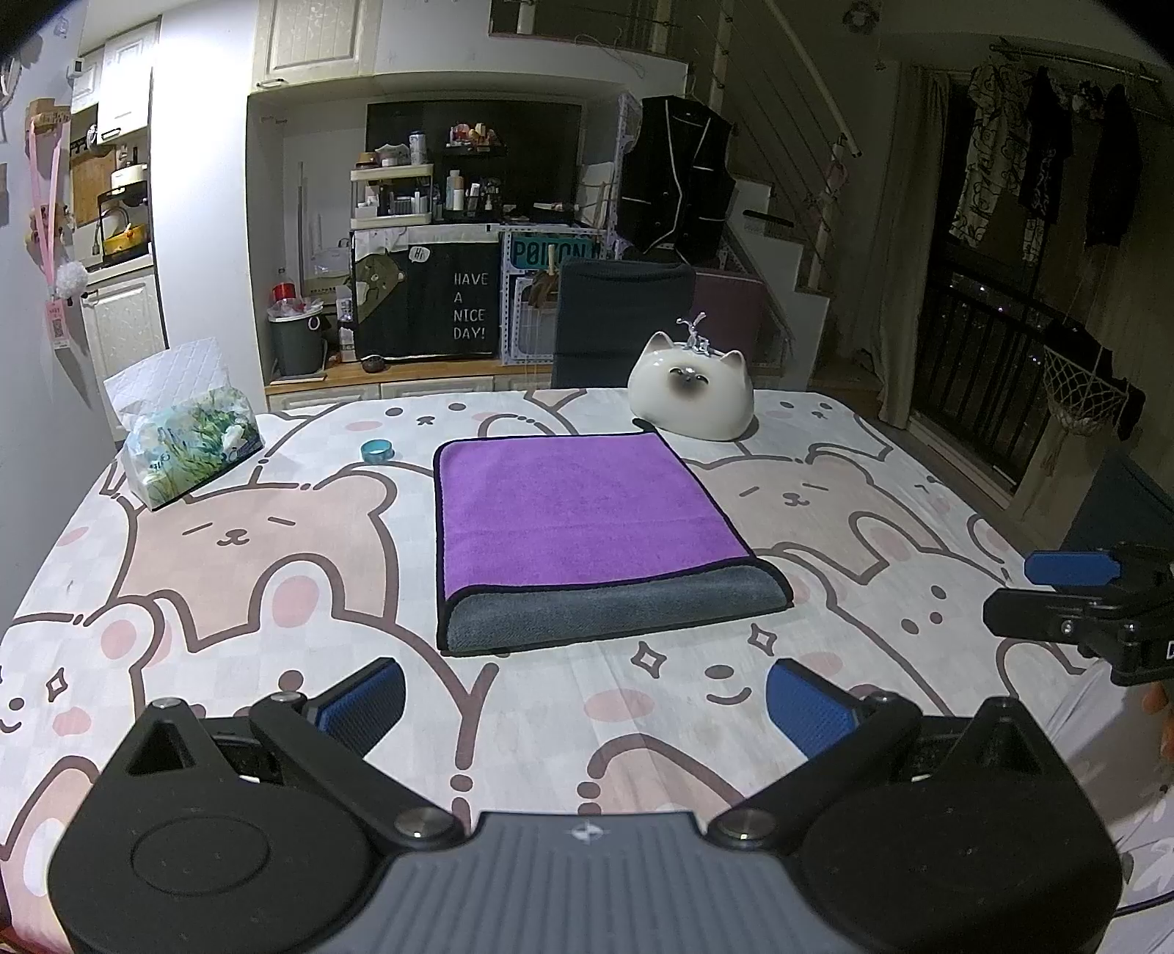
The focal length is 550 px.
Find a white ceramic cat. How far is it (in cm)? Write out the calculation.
Position in the image: (687, 389)
Edge pixels: (643, 351), (752, 407)
Size in the image = sqrt((752 - 643)^2 + (407 - 351)^2) = 123 px
True size ≈ 16.6 cm
Depth = focal length * true size / size in the image = 550 * 16.6 / 123 = 74.2 cm
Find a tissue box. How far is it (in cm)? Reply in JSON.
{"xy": [189, 425], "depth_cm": 51.3}
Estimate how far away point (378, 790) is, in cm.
6.6
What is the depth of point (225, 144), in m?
1.295
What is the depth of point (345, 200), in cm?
196.8
